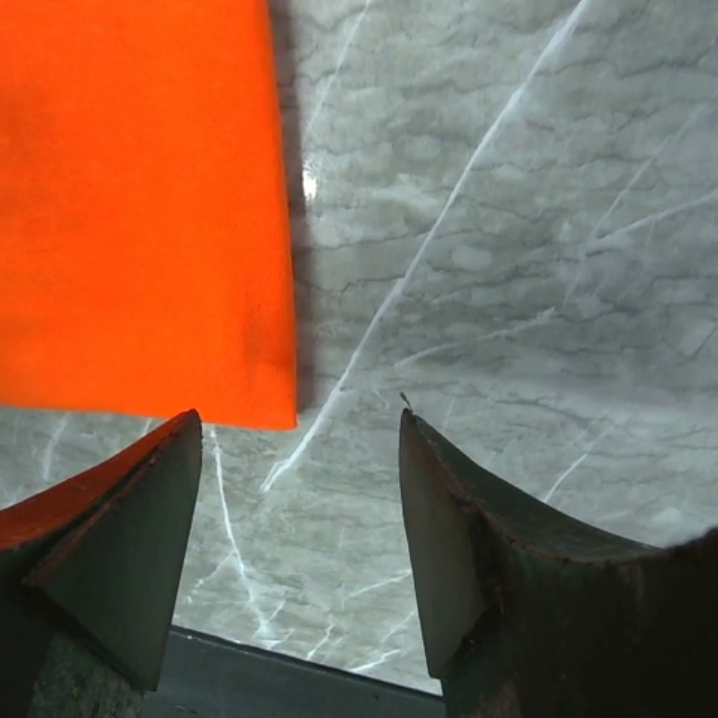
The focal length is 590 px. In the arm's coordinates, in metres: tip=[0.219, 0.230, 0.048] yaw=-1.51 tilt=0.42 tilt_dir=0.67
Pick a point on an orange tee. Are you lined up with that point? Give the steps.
Orange tee: at (59, 231)
Spot straight below the gripper: (332, 356)
Gap right in the picture ≈ -0.077 m
Gap up in the picture ≈ 0.039 m
Picture right, in the arm's axes = (cos(yaw), sin(yaw)) = (cos(-1.51), sin(-1.51)) = (0.061, -0.998)
Picture up, in the arm's axes = (-sin(yaw), cos(yaw)) = (0.998, 0.061)
Move = gap right × picture right + gap up × picture up = -0.077 × (0.061, -0.998) + 0.039 × (0.998, 0.061) = (0.034, 0.079) m
Target = tip + move = (0.219, 0.230) + (0.034, 0.079) = (0.253, 0.309) m
Distance to move = √(0.034² + 0.079²) = 0.086 m
Lined up (within 0.02 m)? 0.086 ≥ 0.02, so no
